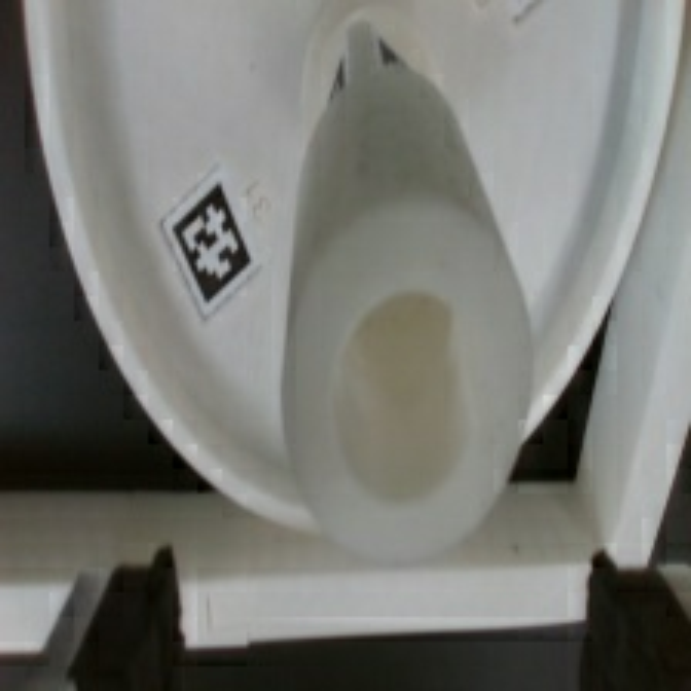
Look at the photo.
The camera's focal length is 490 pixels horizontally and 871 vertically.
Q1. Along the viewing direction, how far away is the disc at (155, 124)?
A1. 16.3 cm

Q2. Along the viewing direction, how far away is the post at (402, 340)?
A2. 9.6 cm

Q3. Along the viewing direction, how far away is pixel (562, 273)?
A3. 19.0 cm

